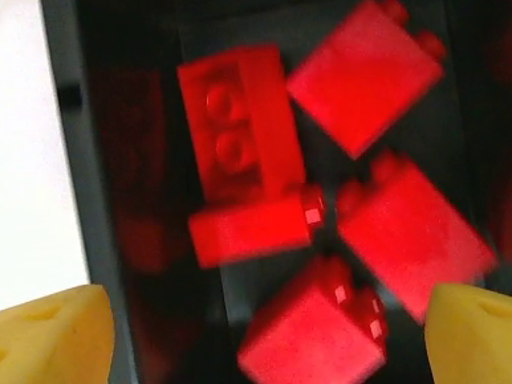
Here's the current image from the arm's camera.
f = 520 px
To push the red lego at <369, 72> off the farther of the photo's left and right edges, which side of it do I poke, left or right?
right
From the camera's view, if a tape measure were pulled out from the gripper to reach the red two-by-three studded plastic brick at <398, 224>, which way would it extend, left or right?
right
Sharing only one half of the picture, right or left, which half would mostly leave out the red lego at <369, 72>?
left
